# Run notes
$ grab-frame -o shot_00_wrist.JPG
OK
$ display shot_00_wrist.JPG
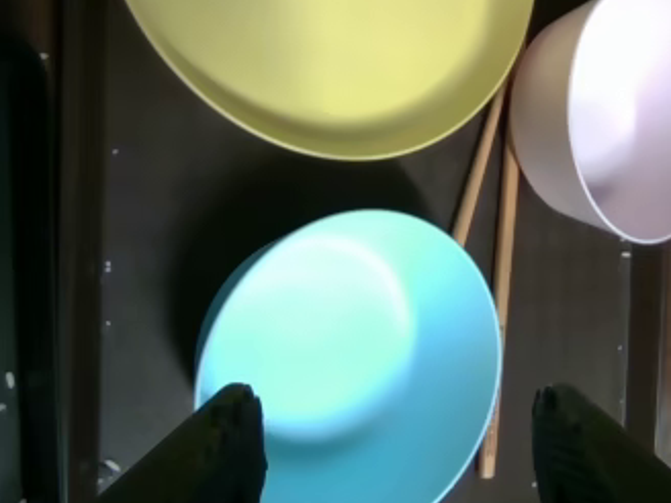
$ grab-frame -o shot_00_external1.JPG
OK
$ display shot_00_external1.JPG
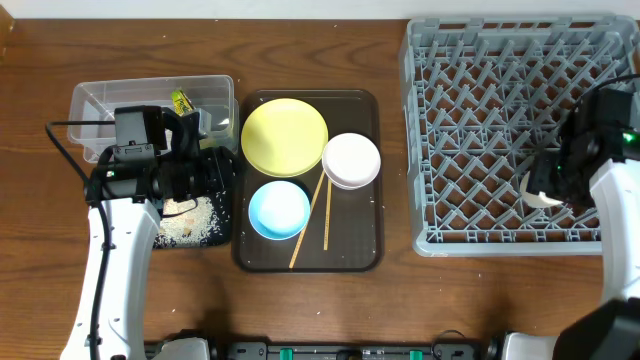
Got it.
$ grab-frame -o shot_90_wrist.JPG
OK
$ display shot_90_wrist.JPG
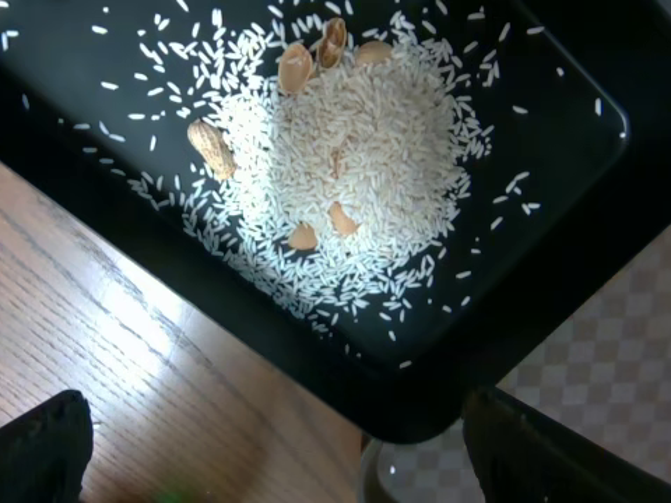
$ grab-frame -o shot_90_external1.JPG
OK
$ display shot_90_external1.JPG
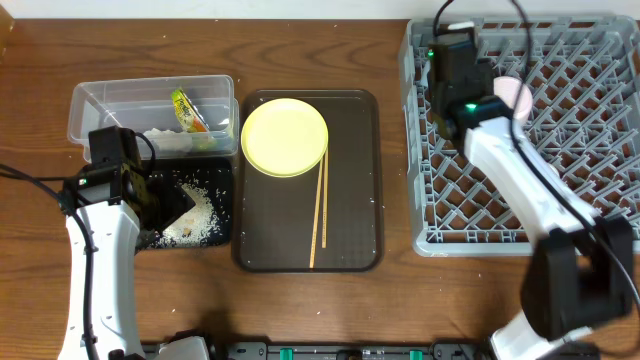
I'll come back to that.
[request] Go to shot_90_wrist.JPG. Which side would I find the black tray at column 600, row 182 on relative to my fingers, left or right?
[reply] Right
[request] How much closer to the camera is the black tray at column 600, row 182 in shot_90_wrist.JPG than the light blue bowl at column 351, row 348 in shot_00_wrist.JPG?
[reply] 6.9cm
